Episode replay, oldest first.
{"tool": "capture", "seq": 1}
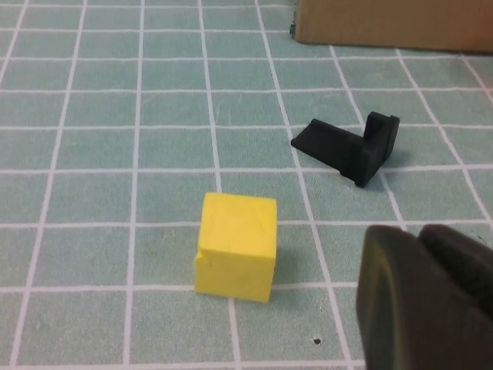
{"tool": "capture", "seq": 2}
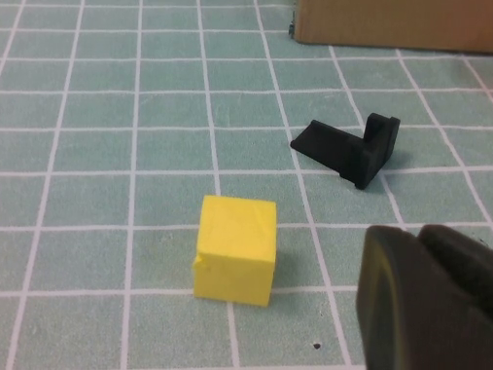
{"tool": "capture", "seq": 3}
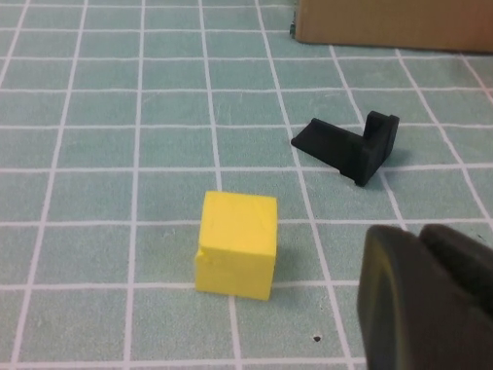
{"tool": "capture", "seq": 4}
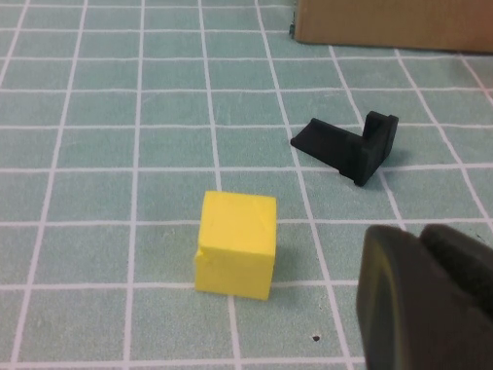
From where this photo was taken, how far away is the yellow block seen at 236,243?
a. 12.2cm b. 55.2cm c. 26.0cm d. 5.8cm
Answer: c
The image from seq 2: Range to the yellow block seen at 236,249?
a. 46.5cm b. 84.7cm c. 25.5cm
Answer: c
